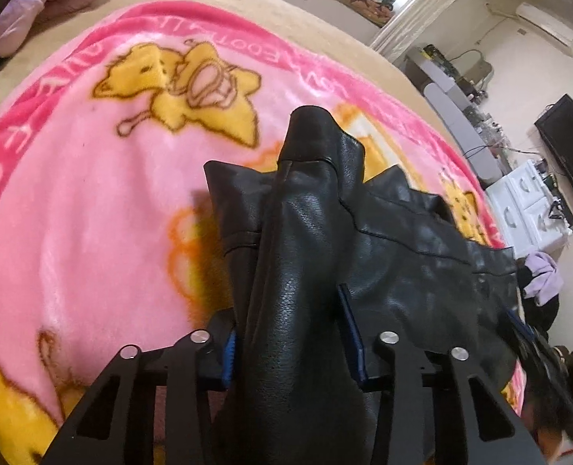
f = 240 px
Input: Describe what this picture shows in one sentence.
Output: A shiny black garment lies crumpled on a pink and yellow cartoon-patterned blanket, with dark gripper fingers in the foreground and a cluttered room with white drawers behind.
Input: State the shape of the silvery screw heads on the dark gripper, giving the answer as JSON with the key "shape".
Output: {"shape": "round"}
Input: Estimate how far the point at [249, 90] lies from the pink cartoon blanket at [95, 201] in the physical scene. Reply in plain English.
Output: About 211 millimetres apart.
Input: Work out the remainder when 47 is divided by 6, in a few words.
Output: The remainder is 5.
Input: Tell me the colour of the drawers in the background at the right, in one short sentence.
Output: The drawers are white.
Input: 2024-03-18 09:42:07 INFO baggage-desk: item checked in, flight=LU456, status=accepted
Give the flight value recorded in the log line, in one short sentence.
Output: The flight recorded is LU456.
